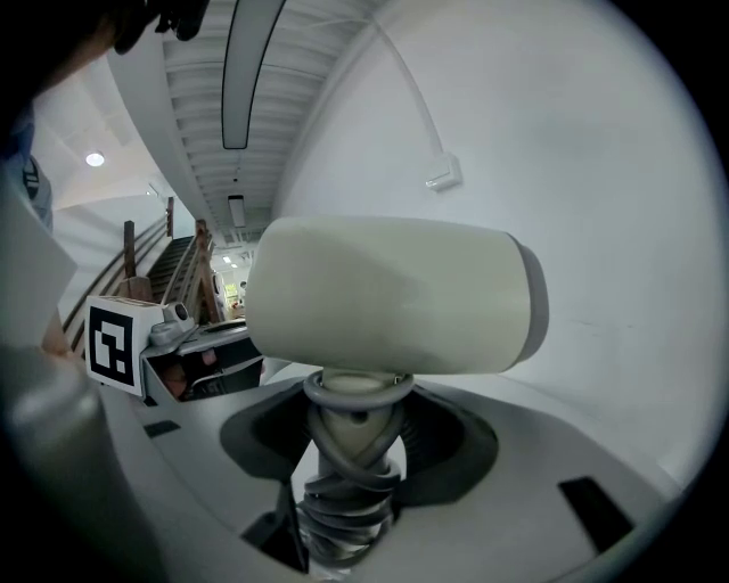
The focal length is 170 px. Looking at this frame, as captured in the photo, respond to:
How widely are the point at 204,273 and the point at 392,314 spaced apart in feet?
11.597

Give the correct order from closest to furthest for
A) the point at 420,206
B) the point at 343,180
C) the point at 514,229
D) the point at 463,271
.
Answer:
the point at 463,271
the point at 514,229
the point at 420,206
the point at 343,180

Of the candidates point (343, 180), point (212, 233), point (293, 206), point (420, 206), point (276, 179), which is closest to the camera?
point (420, 206)

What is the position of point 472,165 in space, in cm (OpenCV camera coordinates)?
(28.6, -33.3, 35.1)

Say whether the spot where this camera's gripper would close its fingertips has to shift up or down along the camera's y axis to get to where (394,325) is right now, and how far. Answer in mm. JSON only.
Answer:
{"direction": "up", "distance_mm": 40}

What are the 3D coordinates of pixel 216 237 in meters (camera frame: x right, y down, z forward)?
(-3.477, -1.280, 3.239)

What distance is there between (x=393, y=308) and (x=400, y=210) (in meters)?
0.615

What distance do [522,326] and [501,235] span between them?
0.047 m

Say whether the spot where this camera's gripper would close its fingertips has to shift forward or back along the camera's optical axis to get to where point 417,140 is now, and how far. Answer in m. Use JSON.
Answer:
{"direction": "forward", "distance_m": 0.342}

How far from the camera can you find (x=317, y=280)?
6.6cm

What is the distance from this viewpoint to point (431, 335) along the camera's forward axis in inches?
2.62

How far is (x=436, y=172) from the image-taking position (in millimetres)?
393

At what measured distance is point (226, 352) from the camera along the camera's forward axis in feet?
0.363

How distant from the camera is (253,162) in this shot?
60.68 inches

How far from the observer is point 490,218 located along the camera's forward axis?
1.171 feet

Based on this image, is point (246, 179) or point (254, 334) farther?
point (246, 179)

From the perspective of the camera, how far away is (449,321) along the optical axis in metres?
0.065

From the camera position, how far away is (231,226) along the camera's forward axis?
10.340 ft

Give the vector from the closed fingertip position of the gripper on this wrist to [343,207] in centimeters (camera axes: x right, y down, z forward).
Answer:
(-10.8, -51.7, 78.7)

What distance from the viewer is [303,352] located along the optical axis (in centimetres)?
7.4

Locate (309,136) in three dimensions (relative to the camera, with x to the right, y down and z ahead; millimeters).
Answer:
(-442, -1255, 1072)

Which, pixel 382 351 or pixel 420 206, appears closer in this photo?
pixel 382 351

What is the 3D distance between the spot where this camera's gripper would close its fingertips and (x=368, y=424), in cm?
3.7

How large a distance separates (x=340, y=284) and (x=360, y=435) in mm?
77

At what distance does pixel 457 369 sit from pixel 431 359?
18 mm

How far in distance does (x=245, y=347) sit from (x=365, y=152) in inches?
34.16

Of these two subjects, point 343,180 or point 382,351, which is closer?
point 382,351
